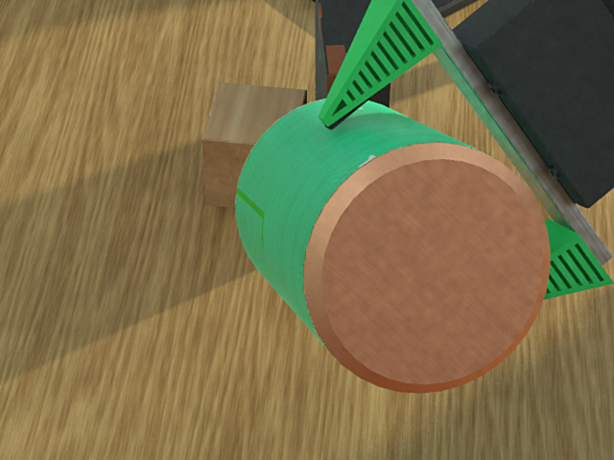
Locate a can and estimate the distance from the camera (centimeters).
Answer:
[394, 244], 42.9 centimeters

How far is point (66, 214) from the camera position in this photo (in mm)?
690

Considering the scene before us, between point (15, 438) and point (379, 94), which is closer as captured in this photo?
point (15, 438)

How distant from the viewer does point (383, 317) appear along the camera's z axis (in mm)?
433

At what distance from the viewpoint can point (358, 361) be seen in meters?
0.434

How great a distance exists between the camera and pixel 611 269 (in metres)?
0.665

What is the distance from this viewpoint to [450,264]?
43.4 cm

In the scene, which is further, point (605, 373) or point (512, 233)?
point (605, 373)

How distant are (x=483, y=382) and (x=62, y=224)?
8.00 inches

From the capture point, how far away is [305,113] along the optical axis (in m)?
0.510

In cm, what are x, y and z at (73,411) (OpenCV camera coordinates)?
(-9.3, 7.3, 60.9)

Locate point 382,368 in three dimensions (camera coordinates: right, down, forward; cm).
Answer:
(2.2, 4.0, 43.6)

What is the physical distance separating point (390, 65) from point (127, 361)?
21.7 cm

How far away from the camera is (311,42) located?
0.781m

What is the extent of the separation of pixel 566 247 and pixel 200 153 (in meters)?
0.269

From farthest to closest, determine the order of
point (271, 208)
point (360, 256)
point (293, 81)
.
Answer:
point (293, 81)
point (271, 208)
point (360, 256)

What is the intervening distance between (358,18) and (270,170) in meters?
0.187

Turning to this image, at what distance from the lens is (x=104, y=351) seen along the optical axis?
0.632 meters
